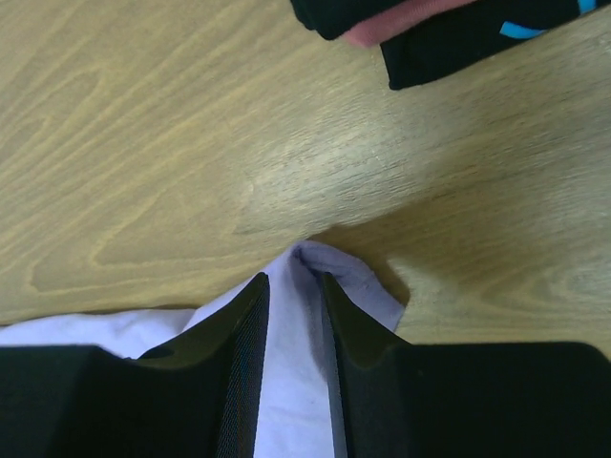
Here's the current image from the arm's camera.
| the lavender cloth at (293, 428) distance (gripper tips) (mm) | 112 |
